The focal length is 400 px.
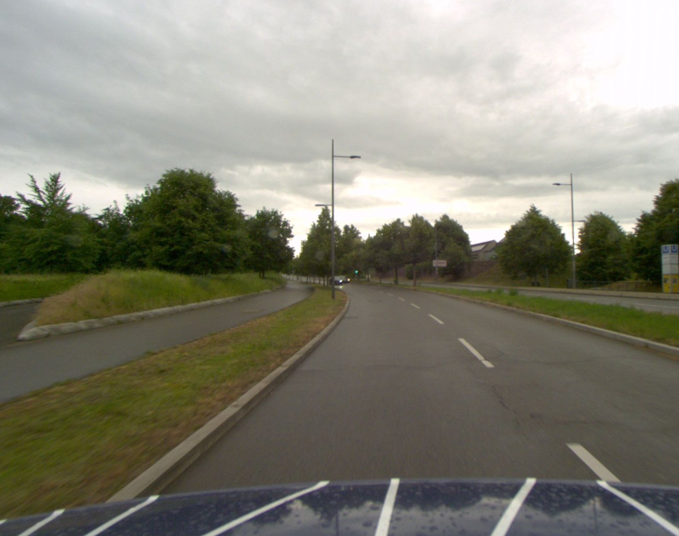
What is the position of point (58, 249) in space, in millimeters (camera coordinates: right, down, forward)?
(-20358, -1273, 33213)

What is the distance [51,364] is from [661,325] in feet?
43.2

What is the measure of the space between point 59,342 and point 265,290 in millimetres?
21668

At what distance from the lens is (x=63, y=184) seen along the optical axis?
42692 mm

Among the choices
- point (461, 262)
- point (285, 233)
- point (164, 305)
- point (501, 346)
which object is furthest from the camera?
point (461, 262)

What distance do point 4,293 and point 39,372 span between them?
19.9 m

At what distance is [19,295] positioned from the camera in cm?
2403

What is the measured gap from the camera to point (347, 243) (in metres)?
42.4

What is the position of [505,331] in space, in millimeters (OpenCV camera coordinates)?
(4622, 1755, 10485)

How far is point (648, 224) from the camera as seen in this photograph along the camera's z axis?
3044 centimetres

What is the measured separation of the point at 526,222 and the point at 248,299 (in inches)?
1322

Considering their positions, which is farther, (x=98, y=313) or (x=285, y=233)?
(x=285, y=233)

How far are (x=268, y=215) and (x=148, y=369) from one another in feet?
135

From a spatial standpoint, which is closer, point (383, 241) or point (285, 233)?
point (285, 233)

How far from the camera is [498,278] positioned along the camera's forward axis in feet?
175

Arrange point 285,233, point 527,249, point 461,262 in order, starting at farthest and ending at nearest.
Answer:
1. point 461,262
2. point 285,233
3. point 527,249

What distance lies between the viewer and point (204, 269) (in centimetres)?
2586

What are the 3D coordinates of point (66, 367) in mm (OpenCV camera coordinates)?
(-4663, 1753, 7752)

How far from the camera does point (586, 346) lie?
764cm

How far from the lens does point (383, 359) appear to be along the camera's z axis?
7925 mm

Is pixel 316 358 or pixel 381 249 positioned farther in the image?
pixel 381 249

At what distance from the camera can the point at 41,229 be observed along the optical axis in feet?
113

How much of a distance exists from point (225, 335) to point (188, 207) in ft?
54.2
